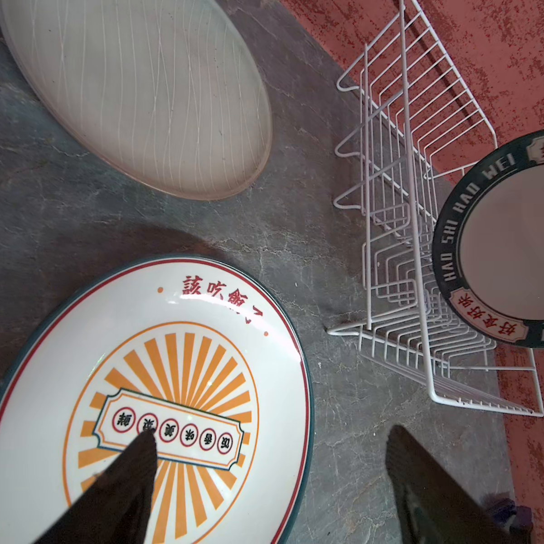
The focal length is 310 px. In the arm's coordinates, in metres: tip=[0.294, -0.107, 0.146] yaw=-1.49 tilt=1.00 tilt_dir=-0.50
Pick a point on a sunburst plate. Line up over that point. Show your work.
Sunburst plate: pixel (146, 401)
Where the gripper would land: (139, 411)
Offset right in the image ≈ 0.003 m
Offset up in the image ≈ 0.005 m
Image right, in the arm's axes = (cos(yaw), sin(yaw)) = (cos(-1.49), sin(-1.49)) = (0.081, -0.997)
Image up, in the arm's axes = (-sin(yaw), cos(yaw)) = (0.997, 0.081)
Move = offset right × image right + offset up × image up = 0.003 × (0.081, -0.997) + 0.005 × (0.997, 0.081) = (0.005, -0.003) m
New position = tip + move = (0.294, -0.107) + (0.005, -0.003) = (0.299, -0.110) m
Distance to move = √(0.005² + (-0.003)²) = 0.006 m
Lined up already (within 0.02 m)? 0.006 < 0.02, so yes
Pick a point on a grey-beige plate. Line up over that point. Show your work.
Grey-beige plate: pixel (143, 94)
Where the gripper would land: (139, 411)
Offset right in the image ≈ -0.024 m
Offset up in the image ≈ 0.209 m
Image right, in the arm's axes = (cos(yaw), sin(yaw)) = (cos(-1.49), sin(-1.49)) = (0.081, -0.997)
Image up, in the arm's axes = (-sin(yaw), cos(yaw)) = (0.997, 0.081)
Move = offset right × image right + offset up × image up = -0.024 × (0.081, -0.997) + 0.209 × (0.997, 0.081) = (0.206, 0.041) m
New position = tip + move = (0.294, -0.107) + (0.206, 0.041) = (0.500, -0.066) m
Distance to move = √(0.206² + 0.041²) = 0.210 m
Lined up already (within 0.02 m)? 0.210 ≥ 0.02, so no
